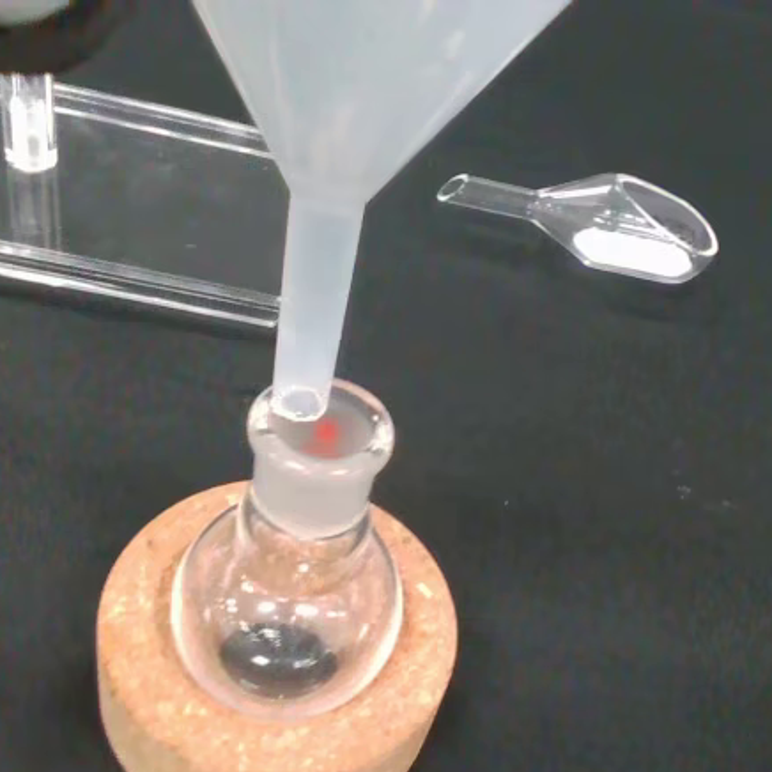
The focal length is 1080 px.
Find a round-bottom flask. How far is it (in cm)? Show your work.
Position in the image: (285, 601)
Edge pixels: (183, 558), (383, 546)
Span in the image = sqrt((383 - 183)^2 + (558 - 546)^2) = 200 px
Real span ≈ 4.2 cm
Depth = focal length * real span / span in the image = 1080 * 4.2 / 200 = 22.7 cm
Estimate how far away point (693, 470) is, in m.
0.346
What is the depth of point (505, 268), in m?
0.394
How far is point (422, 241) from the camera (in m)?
0.393
